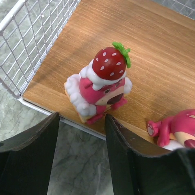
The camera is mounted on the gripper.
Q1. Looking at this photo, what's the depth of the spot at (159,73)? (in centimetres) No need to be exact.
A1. about 18 cm

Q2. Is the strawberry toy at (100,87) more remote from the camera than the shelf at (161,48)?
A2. no

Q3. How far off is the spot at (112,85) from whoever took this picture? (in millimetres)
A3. about 110 mm

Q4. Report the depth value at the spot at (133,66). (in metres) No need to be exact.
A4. about 0.18 m

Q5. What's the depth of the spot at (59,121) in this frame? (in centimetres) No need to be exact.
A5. about 15 cm

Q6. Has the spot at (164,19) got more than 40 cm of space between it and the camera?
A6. no

